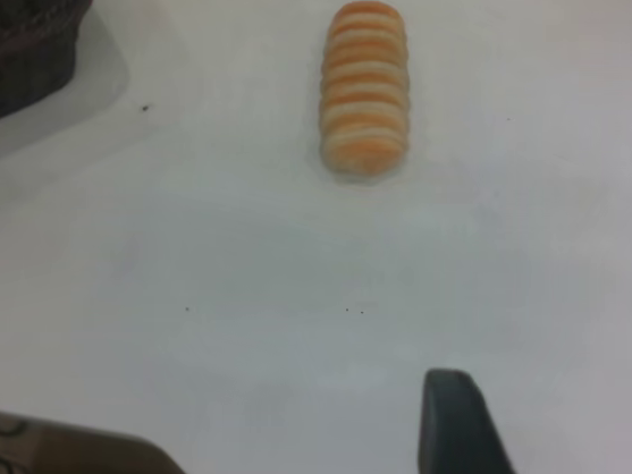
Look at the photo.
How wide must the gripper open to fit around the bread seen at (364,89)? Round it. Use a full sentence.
The width across the bread seen at (364,89) works out to 6 cm.
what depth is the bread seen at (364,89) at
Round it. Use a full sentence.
The camera is separated from the bread seen at (364,89) by 48 cm.
